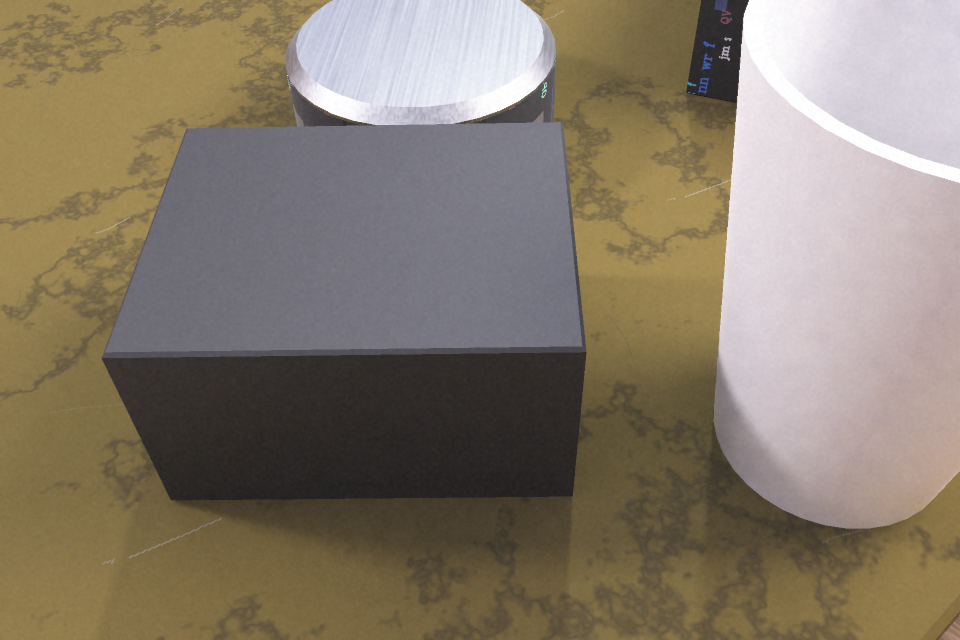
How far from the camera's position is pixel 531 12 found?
29.8 cm

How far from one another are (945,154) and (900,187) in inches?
3.14

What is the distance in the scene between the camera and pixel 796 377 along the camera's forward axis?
0.176 meters

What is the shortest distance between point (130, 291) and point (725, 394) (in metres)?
0.130

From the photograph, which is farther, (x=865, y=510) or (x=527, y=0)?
(x=527, y=0)

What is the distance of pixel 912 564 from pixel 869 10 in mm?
117

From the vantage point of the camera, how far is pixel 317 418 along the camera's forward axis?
0.192 meters

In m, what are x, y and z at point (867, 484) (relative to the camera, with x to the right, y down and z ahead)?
(0.080, 0.034, 0.191)

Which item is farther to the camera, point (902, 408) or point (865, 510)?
point (865, 510)

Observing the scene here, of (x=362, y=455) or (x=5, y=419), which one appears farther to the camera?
(x=5, y=419)

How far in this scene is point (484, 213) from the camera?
0.669 ft

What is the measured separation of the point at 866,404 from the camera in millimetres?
170

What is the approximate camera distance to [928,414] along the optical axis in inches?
6.61

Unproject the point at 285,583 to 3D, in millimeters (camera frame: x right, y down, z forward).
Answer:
(-42, 57, 201)

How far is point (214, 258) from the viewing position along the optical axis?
196 mm

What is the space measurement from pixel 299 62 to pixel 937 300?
0.656ft

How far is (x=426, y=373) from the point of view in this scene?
182 millimetres
